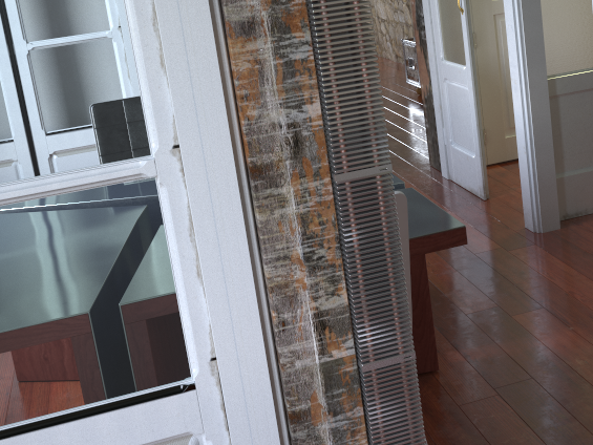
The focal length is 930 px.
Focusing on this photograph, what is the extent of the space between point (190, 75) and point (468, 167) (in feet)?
11.9

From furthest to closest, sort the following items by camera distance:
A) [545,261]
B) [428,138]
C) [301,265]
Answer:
[428,138]
[545,261]
[301,265]

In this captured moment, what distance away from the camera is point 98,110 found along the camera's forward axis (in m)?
1.70

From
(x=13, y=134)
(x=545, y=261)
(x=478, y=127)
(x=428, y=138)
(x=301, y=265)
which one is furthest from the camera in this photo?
(x=428, y=138)

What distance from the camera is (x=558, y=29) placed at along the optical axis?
4261mm

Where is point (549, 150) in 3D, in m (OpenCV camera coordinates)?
(1.19, -0.33, 4.30)

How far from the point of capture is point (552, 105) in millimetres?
4361

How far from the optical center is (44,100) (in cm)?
168

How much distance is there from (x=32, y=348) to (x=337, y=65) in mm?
765

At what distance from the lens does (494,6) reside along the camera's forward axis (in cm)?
535

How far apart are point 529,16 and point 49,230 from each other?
294 cm

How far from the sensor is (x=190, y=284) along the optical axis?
5.95 feet

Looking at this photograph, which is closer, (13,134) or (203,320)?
(13,134)

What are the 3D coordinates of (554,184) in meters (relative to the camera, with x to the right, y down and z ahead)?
(1.23, -0.18, 4.35)

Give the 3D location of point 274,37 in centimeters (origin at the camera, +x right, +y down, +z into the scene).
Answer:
(-4, -34, 169)

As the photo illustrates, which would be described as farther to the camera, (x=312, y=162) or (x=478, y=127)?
(x=478, y=127)

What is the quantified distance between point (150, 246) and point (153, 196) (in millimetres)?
95

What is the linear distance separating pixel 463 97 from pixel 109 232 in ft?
11.6

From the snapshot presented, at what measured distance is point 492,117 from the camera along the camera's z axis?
5541mm

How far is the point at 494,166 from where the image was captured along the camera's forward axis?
18.4ft

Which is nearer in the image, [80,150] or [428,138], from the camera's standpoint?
[80,150]

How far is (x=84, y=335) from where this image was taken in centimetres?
181

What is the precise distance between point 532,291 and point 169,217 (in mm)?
2366
